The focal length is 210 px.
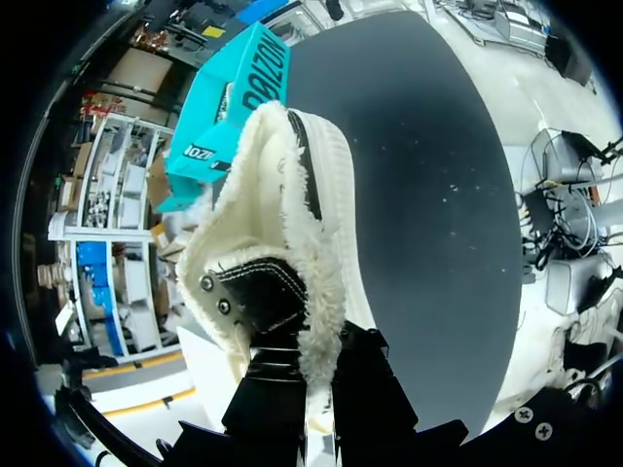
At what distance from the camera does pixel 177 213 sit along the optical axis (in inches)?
67.70

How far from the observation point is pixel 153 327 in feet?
4.653

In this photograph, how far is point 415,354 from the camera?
0.260 m

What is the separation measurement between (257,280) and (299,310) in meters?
0.024

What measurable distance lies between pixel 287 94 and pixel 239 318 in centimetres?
50.3

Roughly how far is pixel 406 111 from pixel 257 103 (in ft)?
0.909

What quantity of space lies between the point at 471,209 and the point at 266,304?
28.9 cm

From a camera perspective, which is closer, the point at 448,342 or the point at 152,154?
the point at 448,342

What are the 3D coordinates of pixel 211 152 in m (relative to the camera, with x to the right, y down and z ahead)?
(-0.223, -0.183, 0.366)

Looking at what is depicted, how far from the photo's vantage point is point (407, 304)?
27.5cm

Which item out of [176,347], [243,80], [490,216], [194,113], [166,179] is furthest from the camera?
[176,347]

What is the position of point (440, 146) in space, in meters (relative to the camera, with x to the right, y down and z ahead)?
(0.189, -0.142, 0.252)

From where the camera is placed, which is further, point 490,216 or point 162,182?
point 162,182

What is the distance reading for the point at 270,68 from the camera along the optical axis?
350mm

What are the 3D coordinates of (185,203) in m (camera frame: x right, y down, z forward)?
(-1.160, -0.310, 1.523)

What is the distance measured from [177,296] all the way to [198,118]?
1.900m

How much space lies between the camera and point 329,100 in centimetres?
35.1

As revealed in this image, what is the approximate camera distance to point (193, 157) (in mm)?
367

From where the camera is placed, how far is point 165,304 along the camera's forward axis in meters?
1.690

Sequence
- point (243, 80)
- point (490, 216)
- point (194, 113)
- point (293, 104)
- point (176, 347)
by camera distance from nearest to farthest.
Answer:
point (490, 216)
point (243, 80)
point (293, 104)
point (194, 113)
point (176, 347)

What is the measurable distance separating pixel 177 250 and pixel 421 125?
183.6 centimetres

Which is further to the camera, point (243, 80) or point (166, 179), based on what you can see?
point (166, 179)

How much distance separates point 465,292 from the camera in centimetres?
23.1
